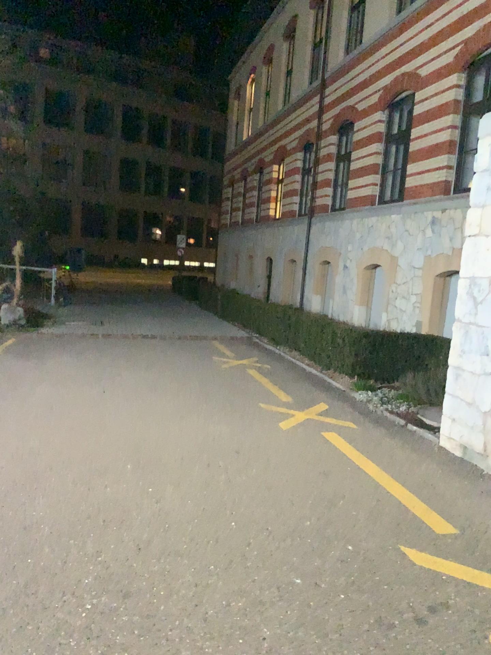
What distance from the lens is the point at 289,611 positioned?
2.52 m

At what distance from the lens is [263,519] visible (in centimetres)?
341

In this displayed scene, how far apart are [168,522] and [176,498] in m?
0.34

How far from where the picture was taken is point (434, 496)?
3910mm

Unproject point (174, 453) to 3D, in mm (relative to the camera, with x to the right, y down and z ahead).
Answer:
(-590, 1107, 4551)

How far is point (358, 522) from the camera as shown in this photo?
343 cm

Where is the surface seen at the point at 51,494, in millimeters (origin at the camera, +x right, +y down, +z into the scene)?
(-1287, 1154, 3623)

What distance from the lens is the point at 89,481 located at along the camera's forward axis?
3852 millimetres

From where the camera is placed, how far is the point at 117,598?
2.55 metres

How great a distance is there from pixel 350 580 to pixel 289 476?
56.4 inches

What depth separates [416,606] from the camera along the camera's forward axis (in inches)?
102

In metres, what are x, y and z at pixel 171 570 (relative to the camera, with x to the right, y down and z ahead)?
(-0.38, 1.29, 2.80)

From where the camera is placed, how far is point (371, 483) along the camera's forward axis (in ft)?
13.4

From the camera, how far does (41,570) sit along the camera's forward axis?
2.73 meters
